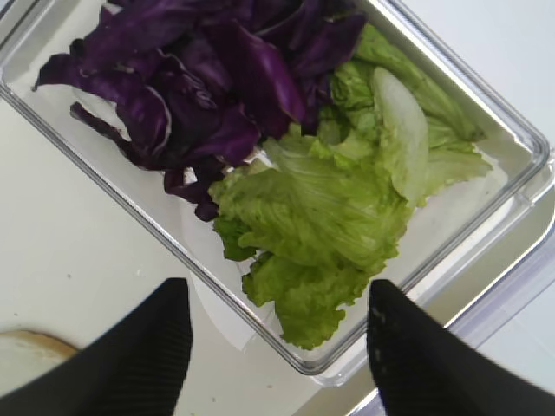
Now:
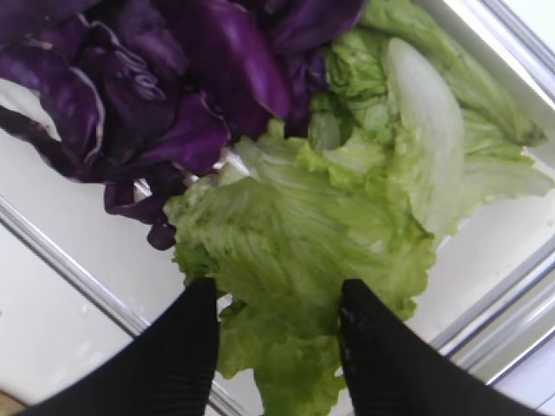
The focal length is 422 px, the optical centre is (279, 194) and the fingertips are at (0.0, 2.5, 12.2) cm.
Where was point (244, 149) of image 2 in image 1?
[269, 147]
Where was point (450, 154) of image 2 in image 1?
[418, 147]
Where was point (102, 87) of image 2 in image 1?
[167, 100]
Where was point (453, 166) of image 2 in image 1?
[420, 155]
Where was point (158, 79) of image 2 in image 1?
[211, 94]
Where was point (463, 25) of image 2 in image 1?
[424, 58]
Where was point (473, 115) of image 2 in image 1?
[435, 120]
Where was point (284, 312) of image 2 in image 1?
[301, 260]
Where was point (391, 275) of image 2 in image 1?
[380, 228]
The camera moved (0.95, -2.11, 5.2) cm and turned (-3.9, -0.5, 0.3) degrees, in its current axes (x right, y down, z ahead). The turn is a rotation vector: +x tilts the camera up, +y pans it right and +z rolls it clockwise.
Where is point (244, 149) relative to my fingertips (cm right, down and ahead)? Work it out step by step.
Same point in image 1: (269, 147)
Lens distortion: small
Corrected for the turn = (269, 147) rotated by (3.9, 0.5, -0.3) degrees = (272, 118)
Parallax in y = 118 - 149 = -31 px
Pixels from centre = 118 - 194 = -76 px
Depth = (focal length * move down - pixels from centre * move ahead) / parallax = (422 * (-2.11) - (-76) * 5.2) / (-31) = (-890.42 - (-395.2)) / (-31) = -495.22 / (-31) = 16.0 cm
Right of the camera = (x - centre x) * depth / focal length = (244 - 279) * 16.0 / 422 = -1.3 cm
Down from the camera = (y - centre y) * depth / focal length = (149 - 194) * 16.0 / 422 = -1.7 cm
Offset = (right, down, depth) - fingertips = (-1.3, -1.7, 16.0) - (0.0, 2.5, 12.2) = (-1.3, -4.2, 3.8) cm
Between the fingers? no
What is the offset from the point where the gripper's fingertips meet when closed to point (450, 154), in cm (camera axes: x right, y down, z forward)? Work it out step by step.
Same point in image 1: (418, 147)
Lens distortion: small
Corrected for the turn = (418, 147) rotated by (3.9, 0.5, -0.3) degrees = (423, 117)
Parallax in y = 117 - 154 = -37 px
Pixels from centre = 117 - 194 = -77 px
Depth = (focal length * move down - pixels from centre * move ahead) / parallax = (422 * (-2.11) - (-77) * 5.2) / (-37) = (-890.42 - (-400.4)) / (-37) = -490.02 / (-37) = 13.2 cm
Right of the camera = (x - centre x) * depth / focal length = (450 - 279) * 13.2 / 422 = 5.3 cm
Down from the camera = (y - centre y) * depth / focal length = (154 - 194) * 13.2 / 422 = -1.3 cm
Offset = (right, down, depth) - fingertips = (5.3, -1.3, 13.2) - (0.0, 2.5, 12.2) = (5.3, -3.8, 1.0) cm
Between the fingers? no
